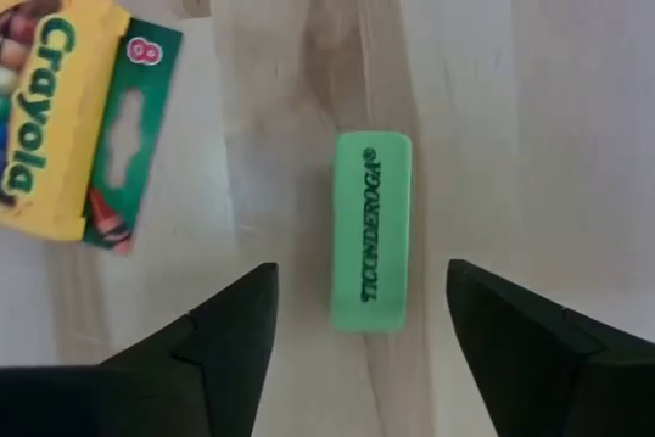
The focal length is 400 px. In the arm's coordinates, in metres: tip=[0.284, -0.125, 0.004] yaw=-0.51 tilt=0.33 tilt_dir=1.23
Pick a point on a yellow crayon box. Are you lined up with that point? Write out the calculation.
Yellow crayon box: at (38, 115)
Going straight down, the gripper lands at: (369, 281)
Gap right in the picture ≈ -0.093 m
Gap up in the picture ≈ 0.048 m
Picture right, in the arm's axes = (cos(yaw), sin(yaw)) = (cos(-0.51), sin(-0.51)) = (0.873, -0.488)
Picture up, in the arm's axes = (-sin(yaw), cos(yaw)) = (0.488, 0.873)
Move = gap right × picture right + gap up × picture up = -0.093 × (0.873, -0.488) + 0.048 × (0.488, 0.873) = (-0.058, 0.087) m
Target = tip + move = (0.284, -0.125) + (-0.058, 0.087) = (0.226, -0.038) m
Distance to move = √((-0.058)² + 0.087²) = 0.105 m
Lined up (within 0.02 m)? 0.105 ≥ 0.02, so no
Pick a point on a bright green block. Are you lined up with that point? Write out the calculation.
Bright green block: at (370, 230)
Going straight down, the gripper lands at: (369, 281)
Gap right in the picture ≈ 0.000 m
Gap up in the picture ≈ 0.015 m
Picture right, in the arm's axes = (cos(yaw), sin(yaw)) = (cos(-0.51), sin(-0.51)) = (0.873, -0.488)
Picture up, in the arm's axes = (-sin(yaw), cos(yaw)) = (0.488, 0.873)
Move = gap right × picture right + gap up × picture up = 0.000 × (0.873, -0.488) + 0.015 × (0.488, 0.873) = (0.007, 0.013) m
Target = tip + move = (0.284, -0.125) + (0.007, 0.013) = (0.291, -0.112) m
Distance to move = √(0.007² + 0.013²) = 0.015 m
Lined up (within 0.02 m)? 0.015 < 0.02, so yes
